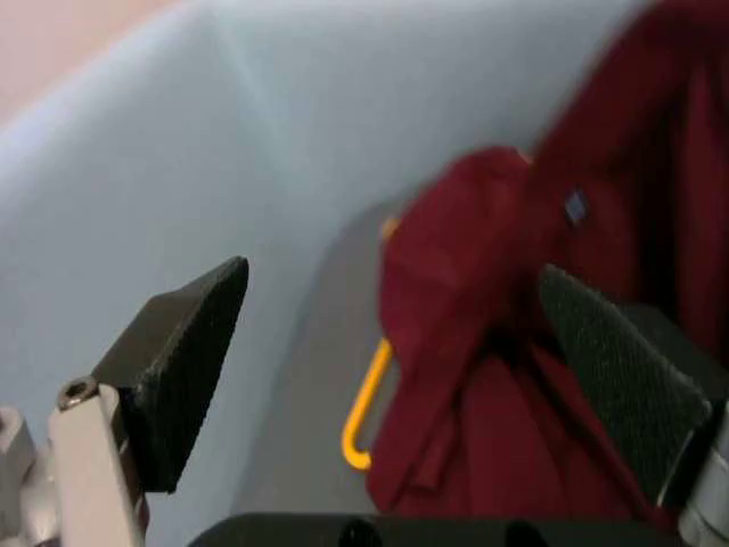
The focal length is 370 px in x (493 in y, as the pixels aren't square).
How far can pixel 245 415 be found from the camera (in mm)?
491

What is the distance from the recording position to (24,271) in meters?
0.330

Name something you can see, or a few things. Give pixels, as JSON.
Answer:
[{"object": "shirt", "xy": [478, 286]}]

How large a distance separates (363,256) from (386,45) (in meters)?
0.230

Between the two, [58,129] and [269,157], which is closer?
[58,129]

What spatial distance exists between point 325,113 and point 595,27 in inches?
14.55

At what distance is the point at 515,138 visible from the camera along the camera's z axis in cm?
53.4

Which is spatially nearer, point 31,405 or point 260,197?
point 31,405

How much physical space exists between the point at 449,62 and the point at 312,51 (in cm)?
19.7

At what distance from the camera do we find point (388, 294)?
41.4cm

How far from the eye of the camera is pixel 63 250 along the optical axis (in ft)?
1.166

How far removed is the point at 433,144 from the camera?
57.3 cm

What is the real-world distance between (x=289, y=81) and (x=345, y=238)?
21.1cm

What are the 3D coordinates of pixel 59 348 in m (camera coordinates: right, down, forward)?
(-0.281, 0.049, 0.342)

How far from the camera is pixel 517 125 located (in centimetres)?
52.5

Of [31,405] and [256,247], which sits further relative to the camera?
[256,247]

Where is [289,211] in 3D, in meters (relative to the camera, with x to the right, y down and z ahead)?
(-0.120, -0.084, 0.622)

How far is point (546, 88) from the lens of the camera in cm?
49.0
